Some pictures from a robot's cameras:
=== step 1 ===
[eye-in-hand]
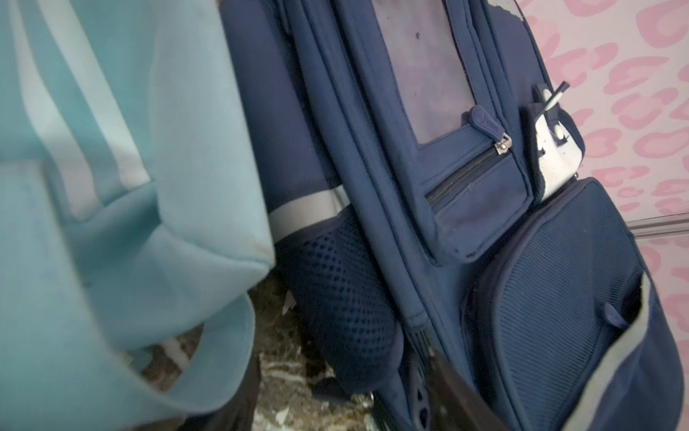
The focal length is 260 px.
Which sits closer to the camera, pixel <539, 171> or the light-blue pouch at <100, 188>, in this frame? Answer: The light-blue pouch at <100, 188>.
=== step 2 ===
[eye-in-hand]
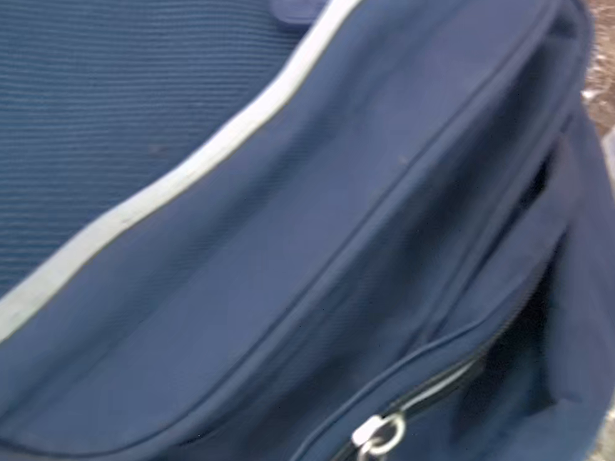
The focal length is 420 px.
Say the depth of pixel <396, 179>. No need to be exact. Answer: Approx. 11 cm.
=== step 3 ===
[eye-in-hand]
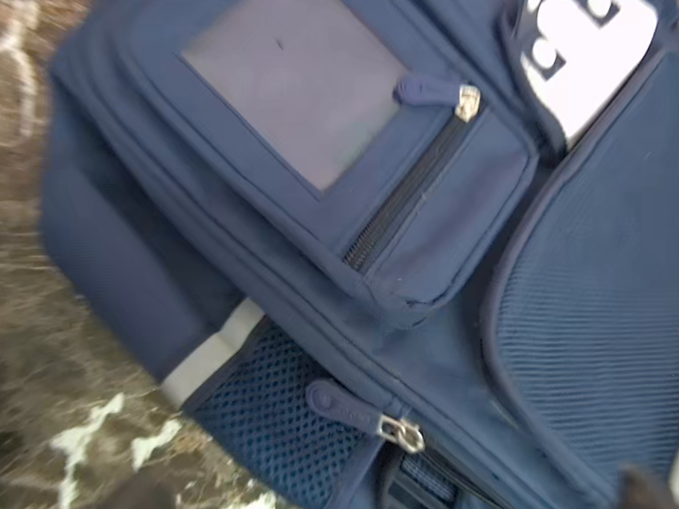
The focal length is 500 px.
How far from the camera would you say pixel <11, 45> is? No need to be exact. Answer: Approx. 25 cm.
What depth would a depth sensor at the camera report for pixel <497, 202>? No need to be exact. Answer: Approx. 22 cm.
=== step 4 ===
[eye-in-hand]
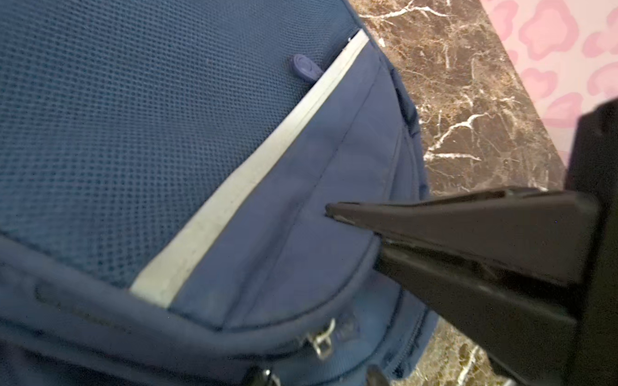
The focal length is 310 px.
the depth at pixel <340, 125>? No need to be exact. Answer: Approx. 15 cm.
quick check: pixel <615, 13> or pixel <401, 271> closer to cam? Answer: Pixel <401, 271>.
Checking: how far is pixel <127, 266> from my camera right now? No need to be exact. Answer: Approx. 8 cm.
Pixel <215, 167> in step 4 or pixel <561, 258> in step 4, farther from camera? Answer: Pixel <215, 167> in step 4.
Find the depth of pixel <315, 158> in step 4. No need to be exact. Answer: Approx. 14 cm.
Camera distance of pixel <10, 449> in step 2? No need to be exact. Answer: Approx. 10 cm.
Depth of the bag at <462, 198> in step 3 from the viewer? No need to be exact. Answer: Approx. 21 cm.
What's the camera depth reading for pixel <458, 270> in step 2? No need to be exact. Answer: Approx. 11 cm.
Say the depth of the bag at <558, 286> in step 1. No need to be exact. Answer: Approx. 18 cm.
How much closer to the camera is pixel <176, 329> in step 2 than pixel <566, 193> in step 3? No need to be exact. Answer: 12 cm.
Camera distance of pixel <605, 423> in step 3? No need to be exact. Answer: Approx. 20 cm.
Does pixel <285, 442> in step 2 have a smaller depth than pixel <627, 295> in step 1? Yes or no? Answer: Yes.
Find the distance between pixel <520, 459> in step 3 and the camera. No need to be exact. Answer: Approx. 19 cm.
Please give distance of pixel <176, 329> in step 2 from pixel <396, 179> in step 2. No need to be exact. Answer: Approx. 6 cm.
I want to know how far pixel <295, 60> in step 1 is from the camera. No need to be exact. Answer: Approx. 11 cm.
